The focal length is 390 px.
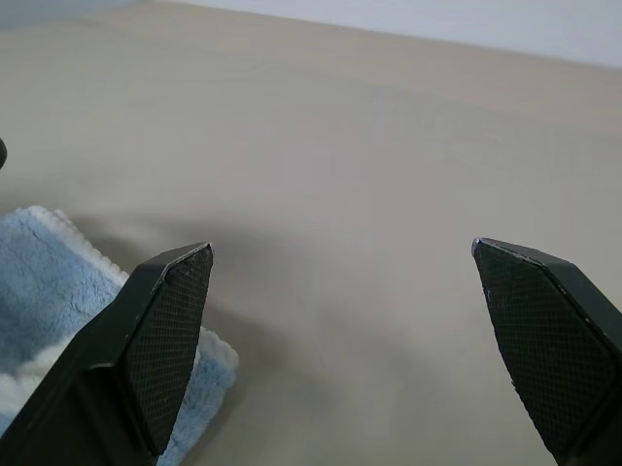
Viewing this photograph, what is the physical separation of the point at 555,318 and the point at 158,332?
7.2 cm

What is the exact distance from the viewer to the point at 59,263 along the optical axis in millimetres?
181

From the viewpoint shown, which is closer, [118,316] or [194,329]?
[118,316]

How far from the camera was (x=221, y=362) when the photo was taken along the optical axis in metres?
0.146

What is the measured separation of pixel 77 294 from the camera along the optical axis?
176 millimetres

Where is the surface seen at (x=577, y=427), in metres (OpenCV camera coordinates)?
(0.046, 0.033, 0.064)

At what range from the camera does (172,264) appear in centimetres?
7.8

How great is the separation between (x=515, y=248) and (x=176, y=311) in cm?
7.6

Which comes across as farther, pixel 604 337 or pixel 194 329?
pixel 194 329

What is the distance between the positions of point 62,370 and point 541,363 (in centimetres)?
8.3

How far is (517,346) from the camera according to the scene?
8.2 centimetres

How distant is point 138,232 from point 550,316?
22.7 centimetres

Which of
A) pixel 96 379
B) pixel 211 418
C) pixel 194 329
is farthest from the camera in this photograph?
pixel 211 418

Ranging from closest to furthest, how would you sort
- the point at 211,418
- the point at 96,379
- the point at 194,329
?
1. the point at 96,379
2. the point at 194,329
3. the point at 211,418

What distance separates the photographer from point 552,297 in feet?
0.231

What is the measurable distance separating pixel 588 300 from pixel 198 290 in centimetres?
8.0

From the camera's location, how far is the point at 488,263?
94mm

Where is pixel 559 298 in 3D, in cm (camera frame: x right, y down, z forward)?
(4.5, 1.2, 6.8)

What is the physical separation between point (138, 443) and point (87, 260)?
0.458ft

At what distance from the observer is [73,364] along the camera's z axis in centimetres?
5.6

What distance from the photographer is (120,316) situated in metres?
0.064

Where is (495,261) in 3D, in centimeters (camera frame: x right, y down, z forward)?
(4.5, 0.7, 9.1)
